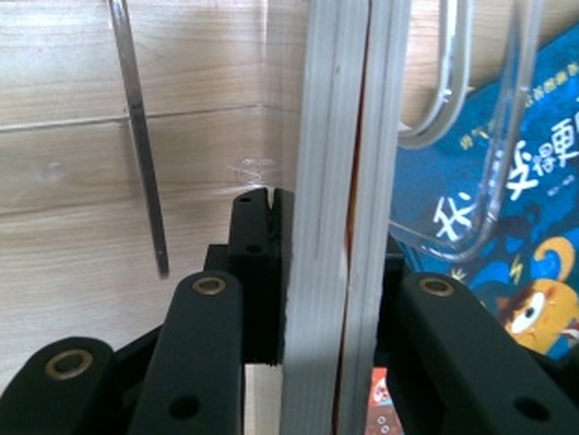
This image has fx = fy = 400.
Q1. Can you tell me which is farther away, point [158, 247] or point [326, 348]?
A1. Point [158, 247]

Q2. what depth is point [411, 50] at
In millimeters, please.
A2. Around 249 millimetres

Q3. Please identify which of point [106, 247] and point [433, 17] is nearest the camera.
A3. Point [106, 247]

Q4. How far does the camera sit from point [193, 267] (millimeters)?
A4. Around 230 millimetres

Q5. depth of point [167, 78]
In millimeters, please.
A5. Around 199 millimetres

